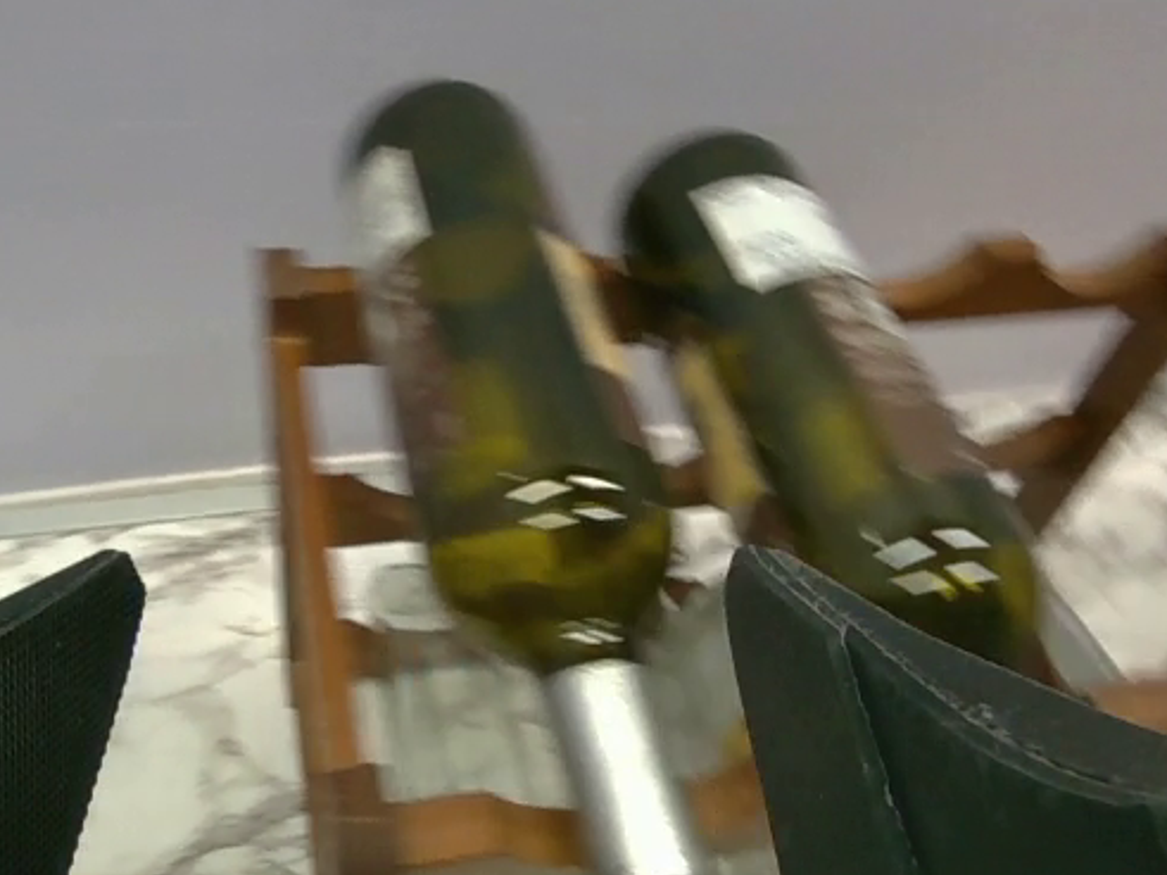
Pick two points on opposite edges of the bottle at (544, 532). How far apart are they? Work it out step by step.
Actual size ≈ 6.6 cm
Endpoints: (431, 565), (664, 499)
Apparent size = √((664 - 431)² + (565 - 499)²) = 242 px
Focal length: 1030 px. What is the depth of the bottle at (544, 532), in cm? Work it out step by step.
Distance from the camera = focal length · actual size / apparent size = 1030 · 6.6 / 242 = 28.1 cm
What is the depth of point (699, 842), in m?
0.233
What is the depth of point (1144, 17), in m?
0.572
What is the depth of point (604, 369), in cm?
29.2
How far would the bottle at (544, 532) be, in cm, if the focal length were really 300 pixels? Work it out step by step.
Distance from the camera = focal length · actual size / apparent size = 300 · 6.6 / 242 = 8.2 cm
